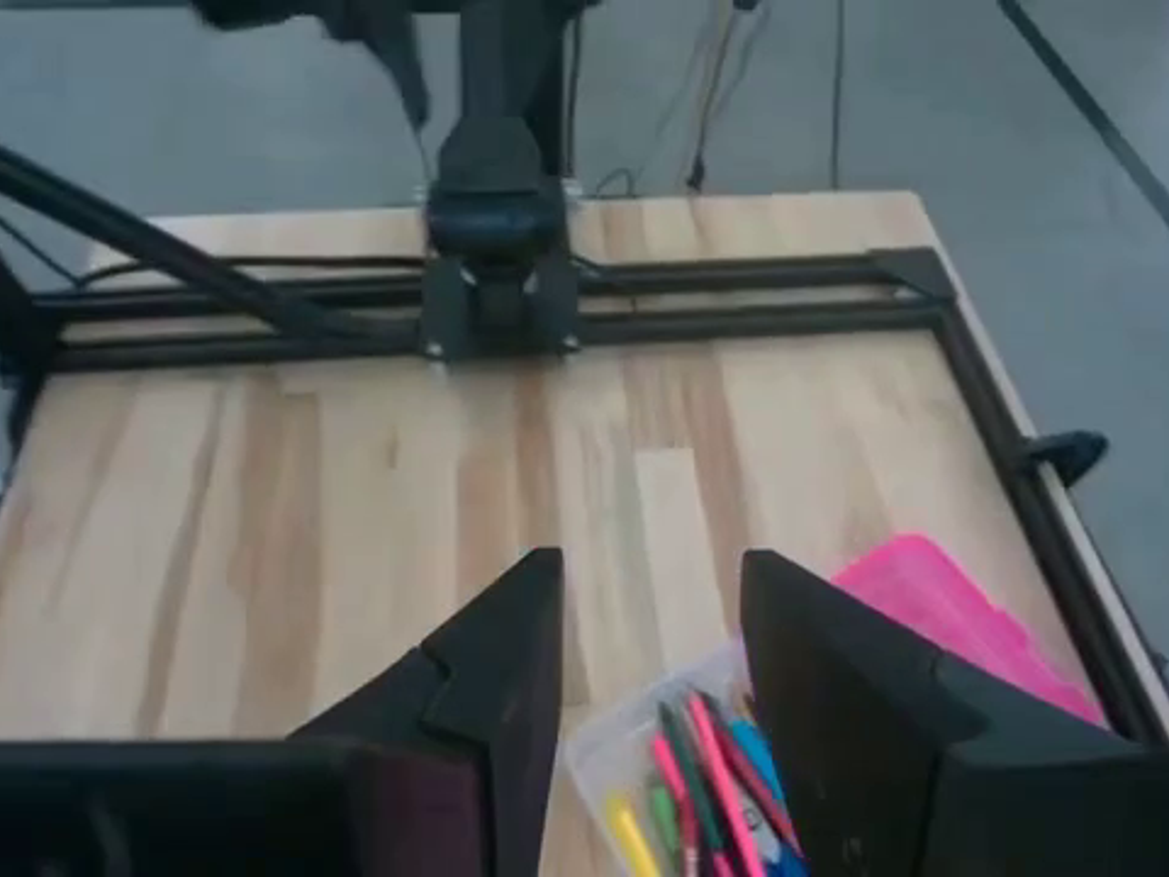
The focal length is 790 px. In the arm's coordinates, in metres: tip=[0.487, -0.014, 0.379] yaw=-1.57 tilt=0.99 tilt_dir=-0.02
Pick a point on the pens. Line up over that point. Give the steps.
Pens: pixel (700, 790)
Spot straight below the gripper: below the picture
Gap right in the picture ≈ 0.075 m
Gap up in the picture ≈ 0.053 m
Picture right, in the arm's axes = (cos(yaw), sin(yaw)) = (cos(-1.57), sin(-1.57)) = (0.001, -1.000)
Picture up, in the arm's axes = (-sin(yaw), cos(yaw)) = (1.000, 0.001)
Move = gap right × picture right + gap up × picture up = 0.075 × (0.001, -1.000) + 0.053 × (1.000, 0.001) = (0.053, -0.075) m
Target = tip + move = (0.487, -0.014) + (0.053, -0.075) = (0.540, -0.089) m
Length of the move = √(0.053² + (-0.075)²) = 0.092 m
Lined up before moving (within 0.02 m)? 0.092 ≥ 0.02, so no
